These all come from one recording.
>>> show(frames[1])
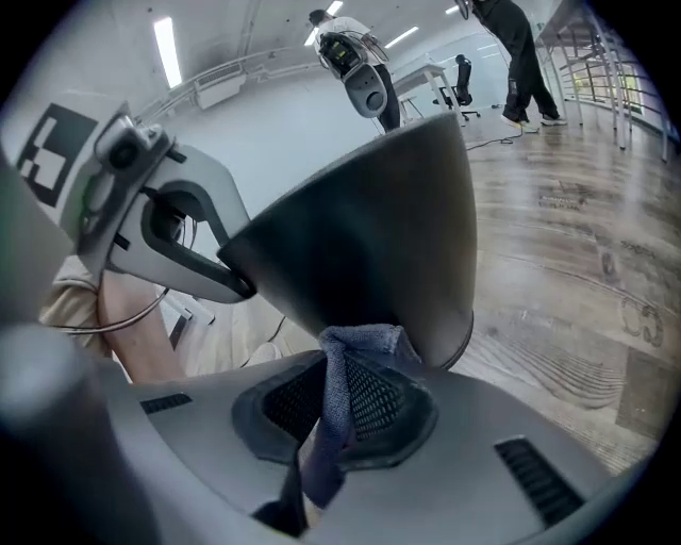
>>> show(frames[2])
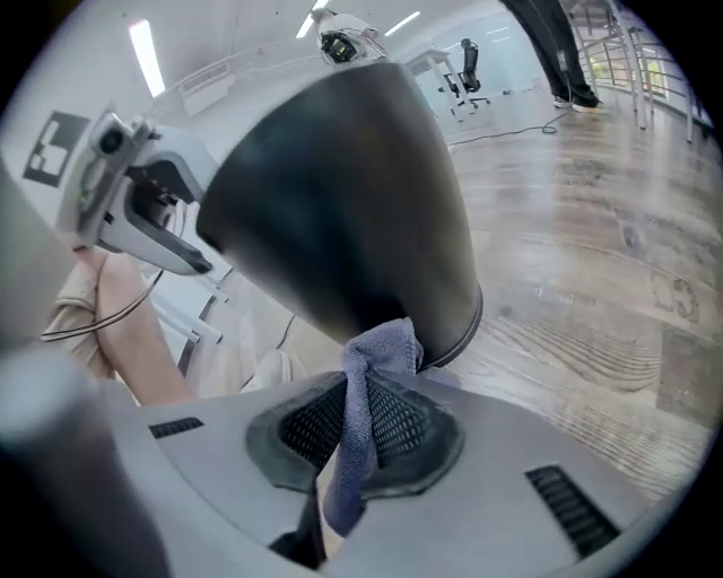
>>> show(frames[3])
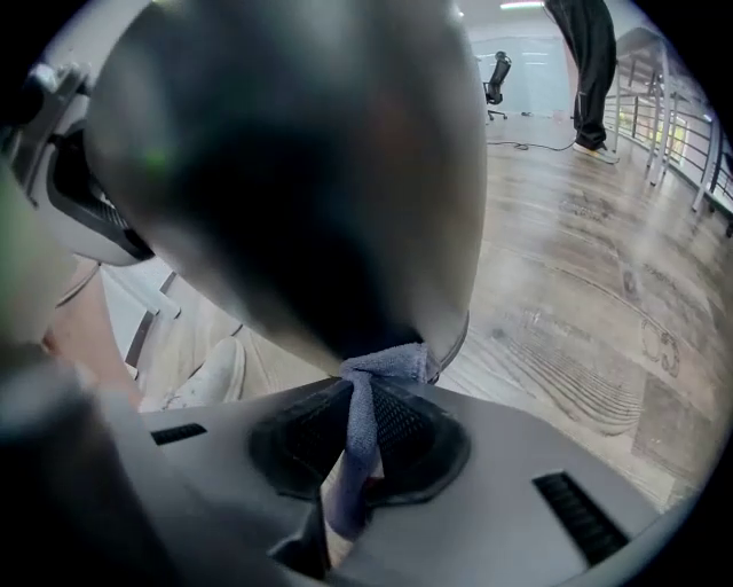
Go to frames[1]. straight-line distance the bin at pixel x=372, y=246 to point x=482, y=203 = 48.6 cm
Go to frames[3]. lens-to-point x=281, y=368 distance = 23.5 cm
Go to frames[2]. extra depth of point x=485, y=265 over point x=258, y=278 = 13.1 cm
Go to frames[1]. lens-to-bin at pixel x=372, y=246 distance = 6.5 cm
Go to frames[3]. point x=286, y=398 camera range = 6.9 cm
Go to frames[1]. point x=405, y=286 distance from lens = 8.0 cm
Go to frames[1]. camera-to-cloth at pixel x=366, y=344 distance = 10.1 cm
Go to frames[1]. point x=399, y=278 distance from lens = 7.6 cm
